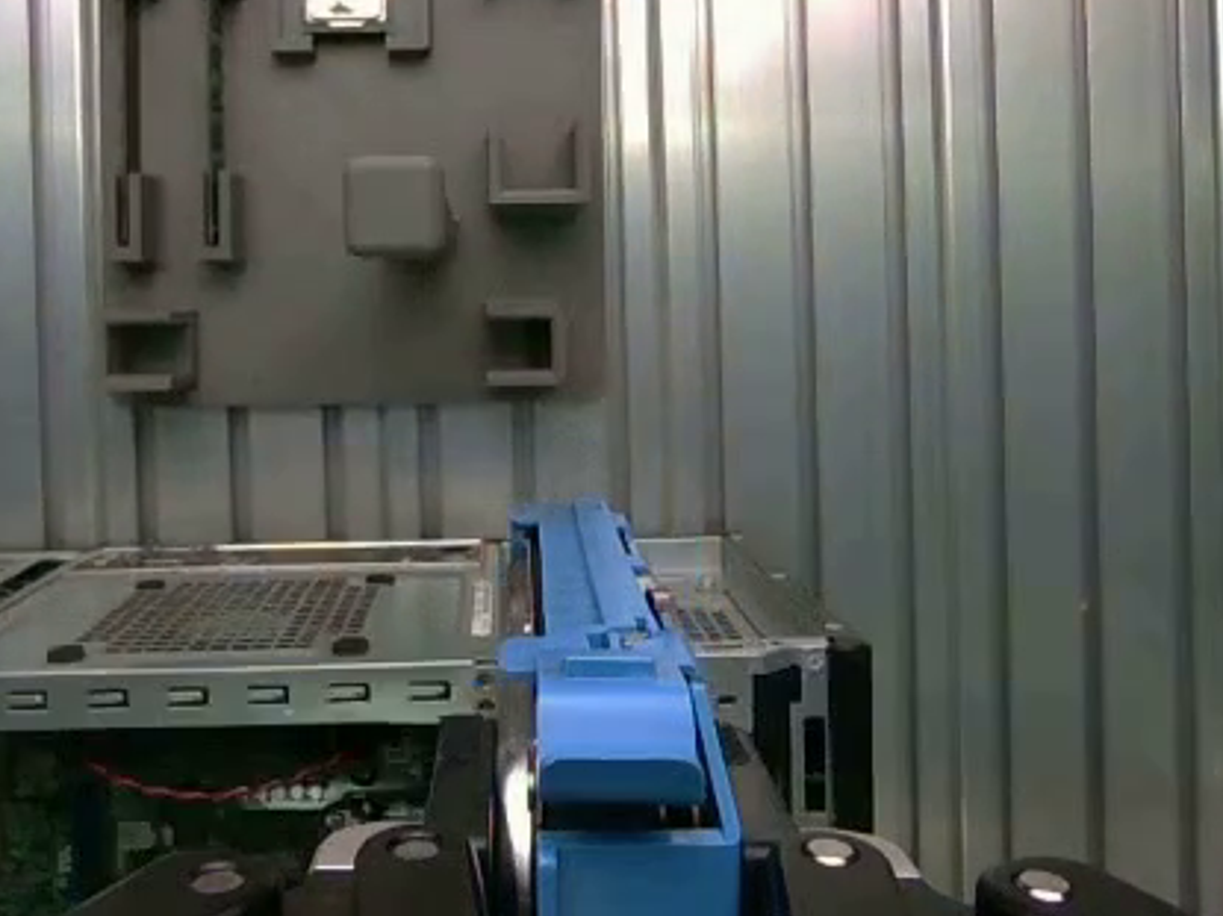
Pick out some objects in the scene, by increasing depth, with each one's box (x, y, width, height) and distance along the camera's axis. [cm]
- black plastic part: [424, 716, 74, 147]; 13.7 cm
- black plastic part: [825, 636, 50, 195]; 31.7 cm
- black plastic part: [486, 124, 106, 100]; 44.1 cm
- black plastic part: [197, 168, 45, 97]; 45.7 cm
- black plastic part: [109, 171, 53, 100]; 45.7 cm
- black plastic part: [103, 309, 94, 89]; 45.8 cm

